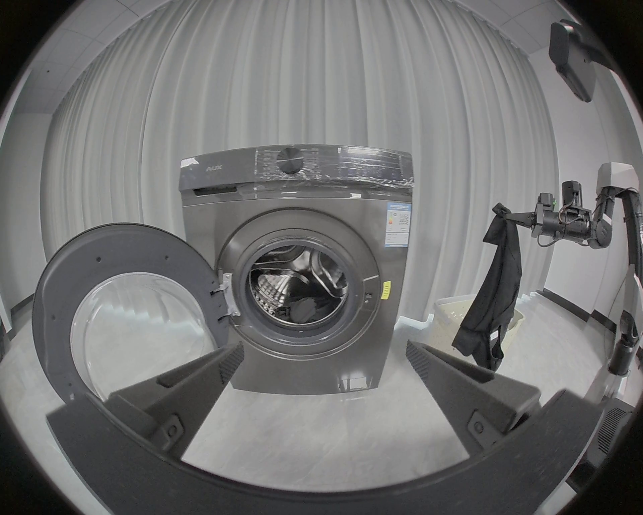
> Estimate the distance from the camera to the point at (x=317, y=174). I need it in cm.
35.4
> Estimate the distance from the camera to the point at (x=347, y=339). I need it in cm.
49.9
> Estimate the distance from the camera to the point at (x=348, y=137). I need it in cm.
75.0
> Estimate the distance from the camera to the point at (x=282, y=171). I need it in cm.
34.8
